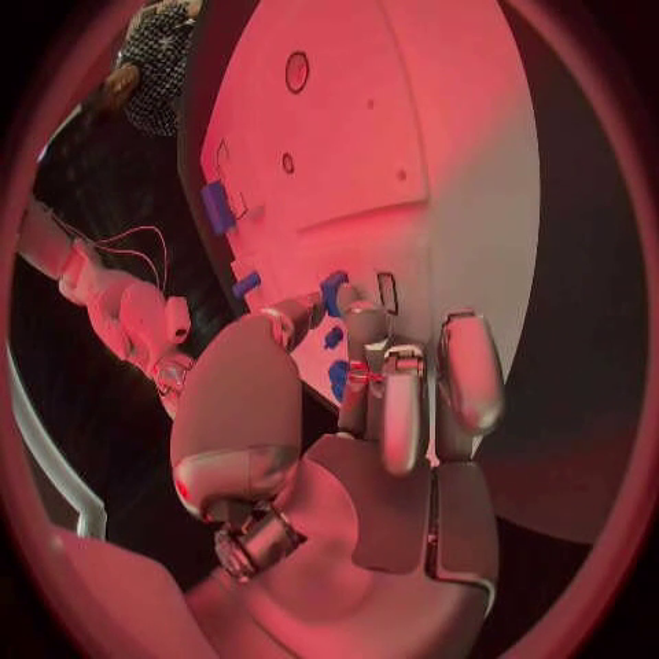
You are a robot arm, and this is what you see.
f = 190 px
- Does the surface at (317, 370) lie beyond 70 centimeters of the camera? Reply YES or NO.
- NO.
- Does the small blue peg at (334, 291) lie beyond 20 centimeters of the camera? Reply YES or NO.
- NO.
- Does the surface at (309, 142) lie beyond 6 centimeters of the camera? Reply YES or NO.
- YES.
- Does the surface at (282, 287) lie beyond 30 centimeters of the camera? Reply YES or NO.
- NO.
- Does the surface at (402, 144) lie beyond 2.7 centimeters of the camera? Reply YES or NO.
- YES.
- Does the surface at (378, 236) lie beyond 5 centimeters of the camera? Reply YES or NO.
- YES.
